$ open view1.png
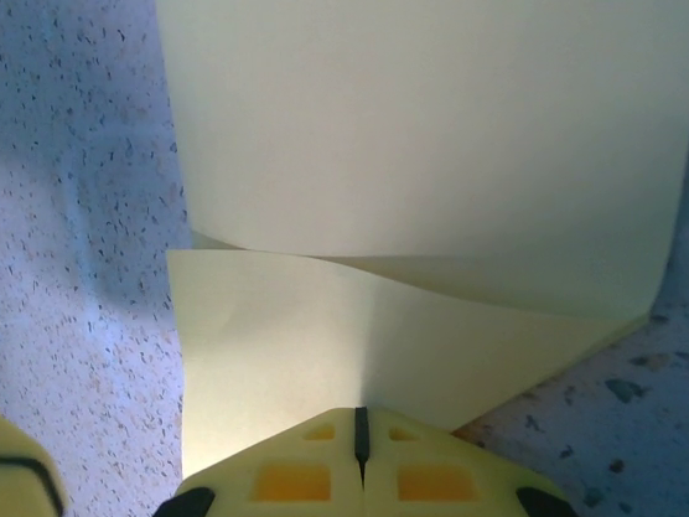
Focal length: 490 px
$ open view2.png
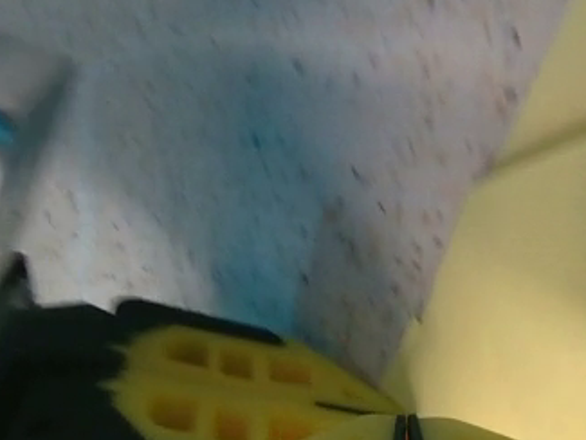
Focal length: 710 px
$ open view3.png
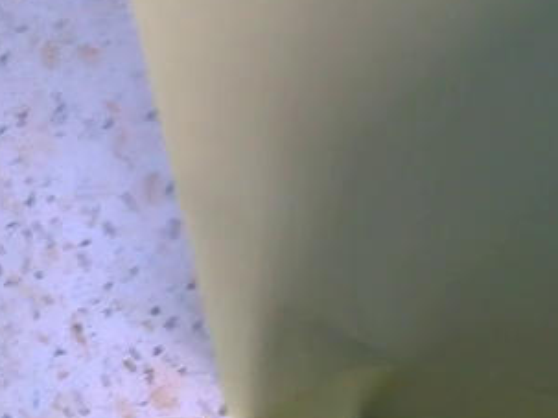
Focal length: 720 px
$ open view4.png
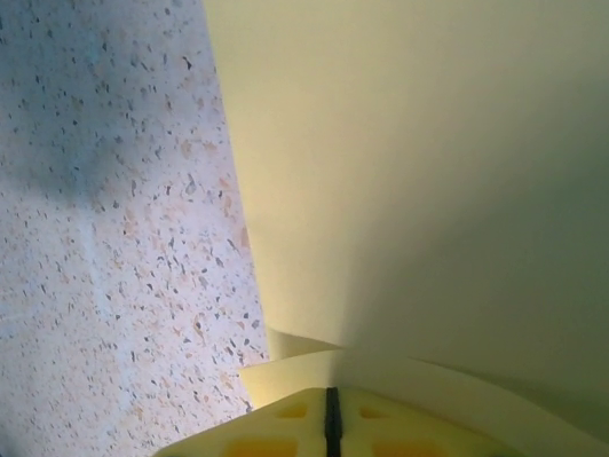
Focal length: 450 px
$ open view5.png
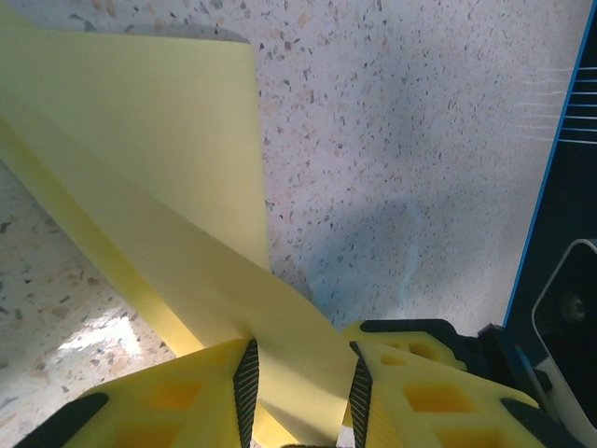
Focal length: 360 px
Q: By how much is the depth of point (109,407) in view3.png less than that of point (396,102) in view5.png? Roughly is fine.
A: 2 inches
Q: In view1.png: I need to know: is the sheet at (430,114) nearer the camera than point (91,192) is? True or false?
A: True
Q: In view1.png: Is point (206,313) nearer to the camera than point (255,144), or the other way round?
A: Point (255,144)
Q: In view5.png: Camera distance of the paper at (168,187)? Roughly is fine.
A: 4 inches
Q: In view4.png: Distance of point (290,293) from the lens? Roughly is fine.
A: 4 inches
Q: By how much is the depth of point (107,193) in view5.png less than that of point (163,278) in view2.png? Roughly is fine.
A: 6 inches
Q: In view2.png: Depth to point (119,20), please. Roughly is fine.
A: 10 inches
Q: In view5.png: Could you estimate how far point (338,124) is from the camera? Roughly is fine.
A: 6 inches
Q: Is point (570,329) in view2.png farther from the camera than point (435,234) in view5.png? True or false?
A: False
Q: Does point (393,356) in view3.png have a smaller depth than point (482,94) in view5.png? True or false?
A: True
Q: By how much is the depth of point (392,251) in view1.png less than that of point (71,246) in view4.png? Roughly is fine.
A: 3 inches
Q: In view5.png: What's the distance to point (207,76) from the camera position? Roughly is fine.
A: 4 inches
